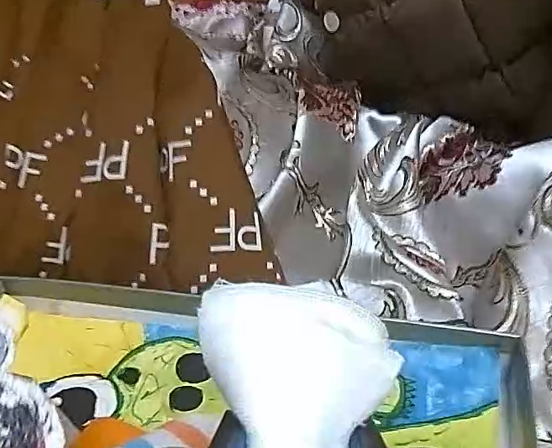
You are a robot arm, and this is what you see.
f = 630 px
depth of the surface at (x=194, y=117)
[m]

Approximately 0.500 m.

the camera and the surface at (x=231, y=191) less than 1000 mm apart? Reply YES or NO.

YES.

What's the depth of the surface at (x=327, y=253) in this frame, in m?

Approximately 0.493 m.

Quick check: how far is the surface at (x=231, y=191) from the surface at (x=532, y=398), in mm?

Approximately 265 mm.

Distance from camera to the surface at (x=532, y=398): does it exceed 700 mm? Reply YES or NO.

NO.

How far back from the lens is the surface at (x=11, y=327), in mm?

Approximately 418 mm.

